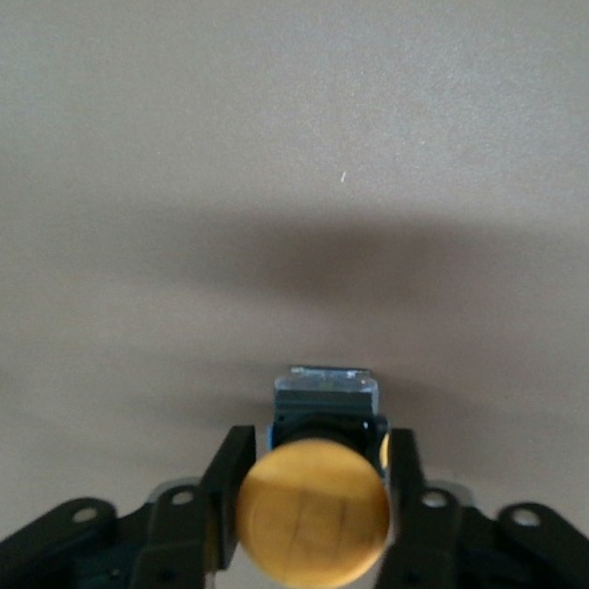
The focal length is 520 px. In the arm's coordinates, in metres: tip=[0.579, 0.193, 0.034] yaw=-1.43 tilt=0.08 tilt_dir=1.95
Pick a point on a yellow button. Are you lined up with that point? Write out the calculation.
Yellow button: at (312, 509)
Going straight down, the gripper lands at: (325, 458)
Error right in the picture ≈ 0.002 m
Error up in the picture ≈ 0.006 m (measured in the arm's xy plane; from this camera angle, the point appears below the landing spot)
Picture right, in the arm's axes = (cos(yaw), sin(yaw)) = (cos(-1.43), sin(-1.43)) = (0.140, -0.990)
Picture up, in the arm's axes = (-sin(yaw), cos(yaw)) = (0.990, 0.140)
Move = error right · picture right + error up · picture up = 0.002 · (0.140, -0.990) + 0.006 · (0.990, 0.140) = (0.006, -0.001) m
Target = tip + move = (0.579, 0.193) + (0.006, -0.001) = (0.585, 0.192) m
Distance to move = √(0.006² + (-0.001)²) = 0.006 m
Lined up (within 0.02 m)? 0.006 < 0.02, so yes
